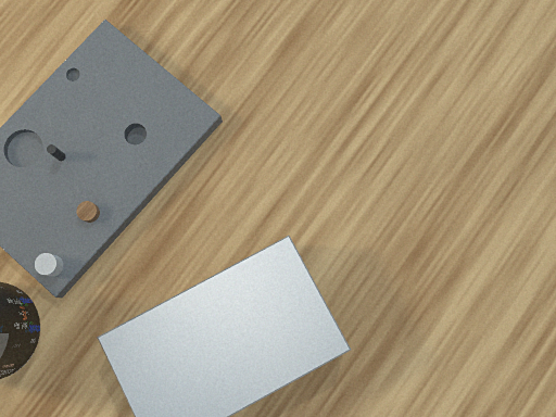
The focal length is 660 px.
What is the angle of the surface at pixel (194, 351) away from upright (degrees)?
~90 degrees.
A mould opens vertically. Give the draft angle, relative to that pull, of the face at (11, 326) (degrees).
~0 degrees.
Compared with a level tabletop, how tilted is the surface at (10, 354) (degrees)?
~90 degrees.
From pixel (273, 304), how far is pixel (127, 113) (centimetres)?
~14 cm.
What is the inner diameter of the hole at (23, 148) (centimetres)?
~2 cm.
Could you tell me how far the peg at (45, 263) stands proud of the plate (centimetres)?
~1 cm.
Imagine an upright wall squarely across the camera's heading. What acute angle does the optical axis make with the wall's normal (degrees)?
~80 degrees.
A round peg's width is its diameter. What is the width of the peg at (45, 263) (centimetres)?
~1 cm.
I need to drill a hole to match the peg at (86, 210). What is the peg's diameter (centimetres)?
~1 cm.
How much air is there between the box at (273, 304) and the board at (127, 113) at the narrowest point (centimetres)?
~4 cm.
